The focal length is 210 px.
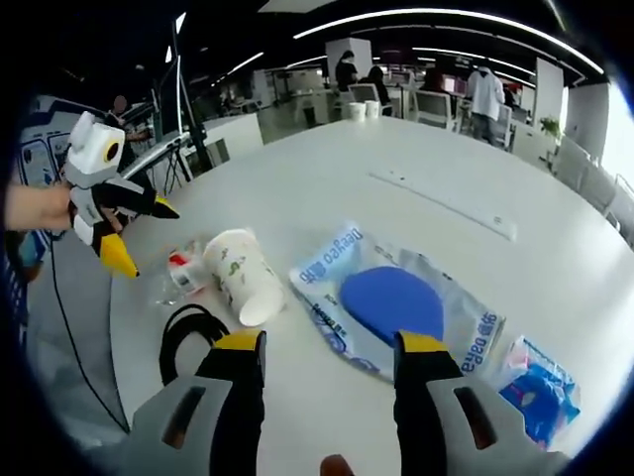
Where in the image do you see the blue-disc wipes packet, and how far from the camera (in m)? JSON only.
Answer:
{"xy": [395, 302], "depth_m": 0.184}

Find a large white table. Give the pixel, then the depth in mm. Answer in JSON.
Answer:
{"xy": [326, 183], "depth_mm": 387}

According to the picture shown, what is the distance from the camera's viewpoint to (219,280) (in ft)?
0.576

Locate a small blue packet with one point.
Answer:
[540, 382]

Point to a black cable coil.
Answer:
[183, 332]

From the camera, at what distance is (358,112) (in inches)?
30.50

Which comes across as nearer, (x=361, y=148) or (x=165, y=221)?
(x=165, y=221)

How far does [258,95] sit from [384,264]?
5.410 meters

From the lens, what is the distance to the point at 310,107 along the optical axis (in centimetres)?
403.3

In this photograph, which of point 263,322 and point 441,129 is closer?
point 263,322

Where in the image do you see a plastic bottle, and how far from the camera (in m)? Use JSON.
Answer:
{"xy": [177, 275], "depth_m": 0.192}

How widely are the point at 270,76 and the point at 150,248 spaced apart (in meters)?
5.418

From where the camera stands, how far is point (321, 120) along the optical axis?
4.061 m

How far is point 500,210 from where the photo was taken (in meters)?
0.283

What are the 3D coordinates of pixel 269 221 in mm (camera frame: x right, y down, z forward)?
(-90, -31, 317)

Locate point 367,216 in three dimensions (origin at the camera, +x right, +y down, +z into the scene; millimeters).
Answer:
(58, -36, 302)

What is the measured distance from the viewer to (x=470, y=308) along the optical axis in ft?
0.534

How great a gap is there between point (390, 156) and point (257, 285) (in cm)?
44.5

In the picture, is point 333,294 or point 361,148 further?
point 361,148

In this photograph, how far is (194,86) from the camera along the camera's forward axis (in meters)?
2.923

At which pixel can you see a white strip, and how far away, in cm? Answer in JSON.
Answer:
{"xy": [442, 202], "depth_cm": 31.2}

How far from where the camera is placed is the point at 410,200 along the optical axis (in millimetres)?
321

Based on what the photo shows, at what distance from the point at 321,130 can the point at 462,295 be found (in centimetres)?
73.9
